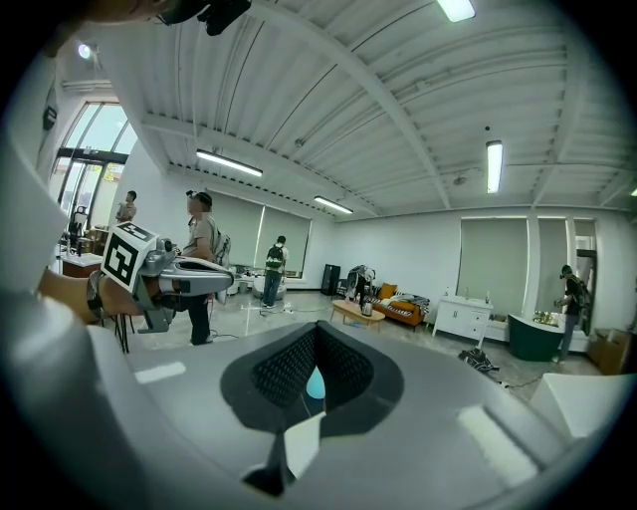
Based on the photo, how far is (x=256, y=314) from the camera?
8.643 feet

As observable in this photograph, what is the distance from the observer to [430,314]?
286.4 cm

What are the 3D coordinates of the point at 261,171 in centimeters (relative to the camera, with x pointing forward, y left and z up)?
(242.2, 102.4, 141.5)

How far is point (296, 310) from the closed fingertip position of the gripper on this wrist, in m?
3.386

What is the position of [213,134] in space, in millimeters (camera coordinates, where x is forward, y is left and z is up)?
(1704, 1628, 1799)

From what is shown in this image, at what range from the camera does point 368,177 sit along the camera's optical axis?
2696 mm

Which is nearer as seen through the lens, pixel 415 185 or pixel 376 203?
pixel 415 185

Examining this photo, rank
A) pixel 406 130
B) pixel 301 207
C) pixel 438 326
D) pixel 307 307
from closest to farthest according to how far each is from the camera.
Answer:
1. pixel 406 130
2. pixel 438 326
3. pixel 307 307
4. pixel 301 207

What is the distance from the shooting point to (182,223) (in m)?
3.089

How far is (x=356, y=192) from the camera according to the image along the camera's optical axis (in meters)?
3.428

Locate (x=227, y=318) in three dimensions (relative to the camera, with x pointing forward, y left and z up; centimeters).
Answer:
(221.9, 155.5, -115.2)

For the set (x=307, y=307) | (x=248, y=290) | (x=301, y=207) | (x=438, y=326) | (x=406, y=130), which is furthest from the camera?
(x=301, y=207)

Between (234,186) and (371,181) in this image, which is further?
(234,186)

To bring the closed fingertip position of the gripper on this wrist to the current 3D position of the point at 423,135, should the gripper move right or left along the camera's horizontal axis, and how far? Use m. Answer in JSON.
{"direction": "right", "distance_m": 1.338}

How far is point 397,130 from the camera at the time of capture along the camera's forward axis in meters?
1.456

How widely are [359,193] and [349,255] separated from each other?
2.226 meters

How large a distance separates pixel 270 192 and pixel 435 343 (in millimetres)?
5379

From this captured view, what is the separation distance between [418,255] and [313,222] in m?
3.468

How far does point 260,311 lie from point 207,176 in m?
3.585

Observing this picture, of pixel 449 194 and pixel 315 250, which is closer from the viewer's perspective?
pixel 449 194

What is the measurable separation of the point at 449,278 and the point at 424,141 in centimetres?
284.5

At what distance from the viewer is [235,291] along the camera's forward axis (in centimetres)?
347.4

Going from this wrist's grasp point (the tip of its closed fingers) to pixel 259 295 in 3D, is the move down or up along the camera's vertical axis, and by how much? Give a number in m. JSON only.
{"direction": "down", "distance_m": 1.078}

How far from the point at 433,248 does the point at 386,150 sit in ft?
8.420

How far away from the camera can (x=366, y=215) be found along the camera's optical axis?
4.602 meters

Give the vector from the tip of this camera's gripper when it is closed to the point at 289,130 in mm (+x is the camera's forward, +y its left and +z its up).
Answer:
(1667, 406, 1741)

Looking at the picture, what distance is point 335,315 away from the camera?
10.375ft
